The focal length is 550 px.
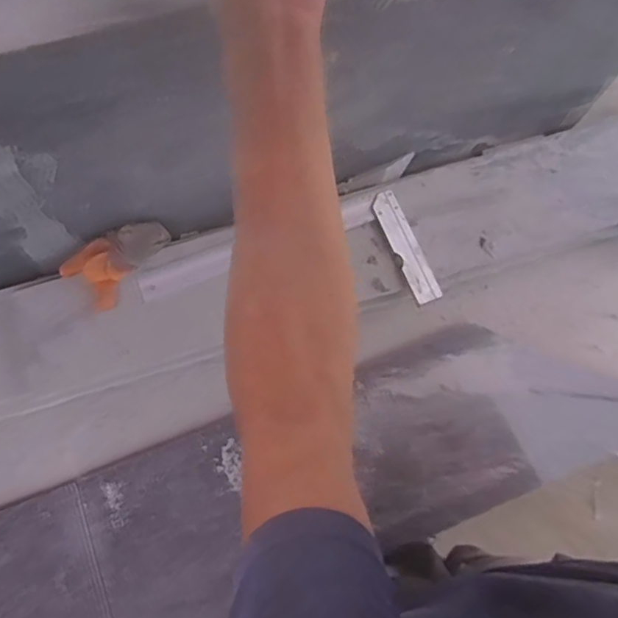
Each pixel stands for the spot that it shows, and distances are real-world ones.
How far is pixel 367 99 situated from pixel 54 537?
65.1 cm

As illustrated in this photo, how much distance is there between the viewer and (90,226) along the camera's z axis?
681mm

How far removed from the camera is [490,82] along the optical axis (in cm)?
69.5

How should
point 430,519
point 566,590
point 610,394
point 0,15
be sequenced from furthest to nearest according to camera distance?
point 610,394 → point 430,519 → point 0,15 → point 566,590

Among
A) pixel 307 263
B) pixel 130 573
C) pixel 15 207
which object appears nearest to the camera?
pixel 307 263

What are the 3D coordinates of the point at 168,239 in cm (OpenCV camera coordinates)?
(-19.0, -9.3, 71.0)

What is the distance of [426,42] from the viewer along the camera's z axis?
0.58 meters

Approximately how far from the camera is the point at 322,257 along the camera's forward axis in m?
0.33

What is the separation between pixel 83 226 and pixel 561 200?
2.128ft

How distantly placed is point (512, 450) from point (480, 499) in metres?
0.08

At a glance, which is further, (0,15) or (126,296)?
(126,296)

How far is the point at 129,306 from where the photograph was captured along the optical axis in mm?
672

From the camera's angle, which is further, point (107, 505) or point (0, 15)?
point (107, 505)

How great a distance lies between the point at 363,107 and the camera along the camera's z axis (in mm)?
658

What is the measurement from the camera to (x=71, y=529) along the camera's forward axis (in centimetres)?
65.3

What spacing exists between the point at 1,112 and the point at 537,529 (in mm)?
1524

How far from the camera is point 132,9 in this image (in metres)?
0.43

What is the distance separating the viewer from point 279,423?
1.029 feet

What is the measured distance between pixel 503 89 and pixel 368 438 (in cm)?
46.9

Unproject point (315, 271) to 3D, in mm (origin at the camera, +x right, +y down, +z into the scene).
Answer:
(2, -23, 333)

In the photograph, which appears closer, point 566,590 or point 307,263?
point 307,263

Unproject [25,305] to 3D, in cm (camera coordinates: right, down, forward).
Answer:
(-35.4, -0.4, 63.8)
